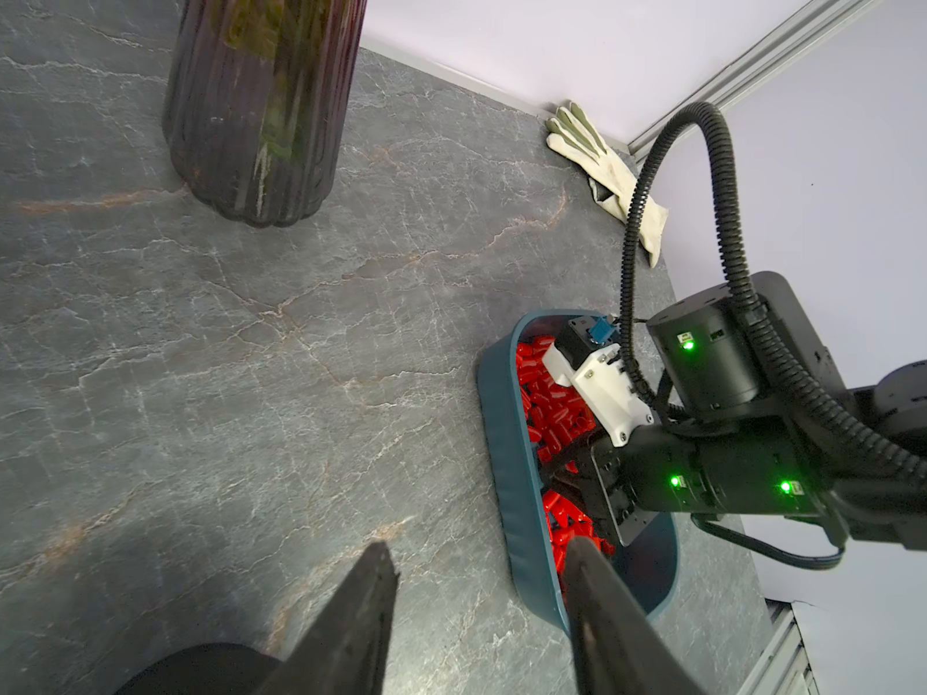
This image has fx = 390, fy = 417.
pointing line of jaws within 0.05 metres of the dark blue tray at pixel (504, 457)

No

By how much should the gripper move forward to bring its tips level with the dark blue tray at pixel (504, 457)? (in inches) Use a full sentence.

In the gripper's forward direction, the gap from the tips to the dark blue tray at pixel (504, 457) measures 7.0 inches.

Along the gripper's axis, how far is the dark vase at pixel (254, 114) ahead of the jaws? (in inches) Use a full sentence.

The gripper's remaining advance to be level with the dark vase at pixel (254, 114) is 7.1 inches.

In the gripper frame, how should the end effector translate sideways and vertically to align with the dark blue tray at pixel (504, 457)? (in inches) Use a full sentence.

The alignment correction needed for the dark blue tray at pixel (504, 457) in the gripper's frame is 1.0 inches to the right and 5.1 inches down.

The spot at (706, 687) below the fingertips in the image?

Yes.

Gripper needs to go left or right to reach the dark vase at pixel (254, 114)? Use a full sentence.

To bring the tool in line with the dark vase at pixel (254, 114), nudge it left.

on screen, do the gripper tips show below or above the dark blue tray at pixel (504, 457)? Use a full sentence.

The gripper tips appear below the dark blue tray at pixel (504, 457) in the picture.

